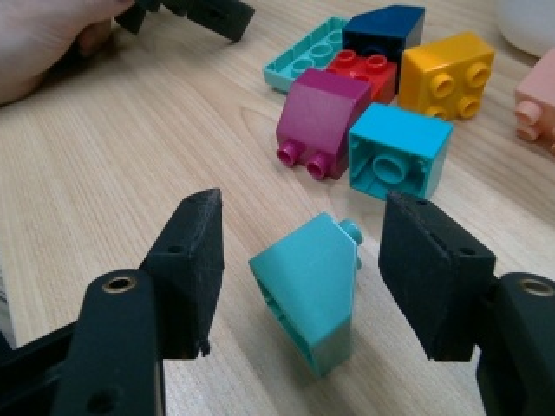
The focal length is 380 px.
Input: I'd like the distance from the camera to the sloped teal plastic brick at pixel (x=311, y=290). Measure in mm.
Output: 102 mm
Input: Estimate depth: the spot at (x=94, y=229). Measure in mm.
Output: 172 mm
Input: depth of the spot at (x=496, y=323)
Measure in mm.
Output: 68 mm
Input: Is the spot at (x=406, y=129) set back farther from the camera than the spot at (x=84, y=23)? Write 1 for yes and 0 for no.
Output: 0
